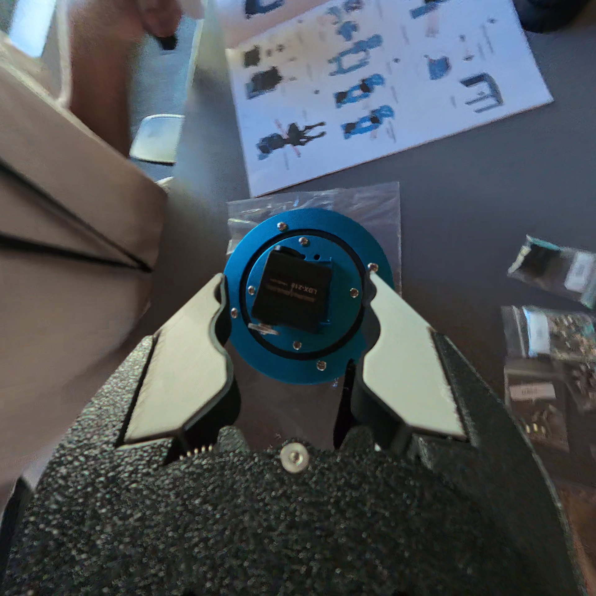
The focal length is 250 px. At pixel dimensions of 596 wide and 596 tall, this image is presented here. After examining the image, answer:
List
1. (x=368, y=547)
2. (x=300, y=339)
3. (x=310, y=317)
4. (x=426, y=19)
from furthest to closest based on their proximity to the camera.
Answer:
1. (x=426, y=19)
2. (x=300, y=339)
3. (x=310, y=317)
4. (x=368, y=547)

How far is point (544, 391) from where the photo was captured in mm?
191

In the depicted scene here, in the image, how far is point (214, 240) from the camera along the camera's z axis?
10.98 inches

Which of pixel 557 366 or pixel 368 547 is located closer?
pixel 368 547

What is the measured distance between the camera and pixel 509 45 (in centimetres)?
23.4

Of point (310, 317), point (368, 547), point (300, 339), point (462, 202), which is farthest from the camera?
point (462, 202)

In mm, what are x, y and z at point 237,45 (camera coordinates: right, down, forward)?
(-75, -312, 309)

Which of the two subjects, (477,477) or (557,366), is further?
(557,366)

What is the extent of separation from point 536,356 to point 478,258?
8.8 centimetres

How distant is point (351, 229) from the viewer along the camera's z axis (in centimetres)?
16.9

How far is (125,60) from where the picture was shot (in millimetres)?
319

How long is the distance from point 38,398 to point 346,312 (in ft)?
1.022

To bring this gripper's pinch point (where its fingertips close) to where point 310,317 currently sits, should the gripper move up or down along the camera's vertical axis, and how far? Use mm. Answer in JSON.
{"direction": "down", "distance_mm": 26}

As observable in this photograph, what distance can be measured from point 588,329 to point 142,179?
46.8 centimetres

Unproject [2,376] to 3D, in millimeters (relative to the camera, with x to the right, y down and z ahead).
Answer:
(-259, 69, 219)

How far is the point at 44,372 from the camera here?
9.68 inches

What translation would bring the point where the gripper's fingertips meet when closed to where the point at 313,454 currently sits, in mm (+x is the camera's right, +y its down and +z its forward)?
(4, 49, -99)

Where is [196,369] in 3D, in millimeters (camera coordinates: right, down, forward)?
(-31, 22, 76)

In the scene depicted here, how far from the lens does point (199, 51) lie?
0.326 metres

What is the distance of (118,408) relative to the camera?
6.5cm

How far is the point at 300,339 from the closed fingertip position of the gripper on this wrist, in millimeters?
44

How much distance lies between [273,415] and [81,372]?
0.713 ft

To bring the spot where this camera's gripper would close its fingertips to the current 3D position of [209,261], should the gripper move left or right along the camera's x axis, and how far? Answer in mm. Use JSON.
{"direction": "left", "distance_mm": 97}

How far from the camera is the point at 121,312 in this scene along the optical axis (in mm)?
293

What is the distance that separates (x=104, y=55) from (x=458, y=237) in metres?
0.450

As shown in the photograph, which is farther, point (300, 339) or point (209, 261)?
point (209, 261)

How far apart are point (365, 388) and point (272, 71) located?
36.8 cm
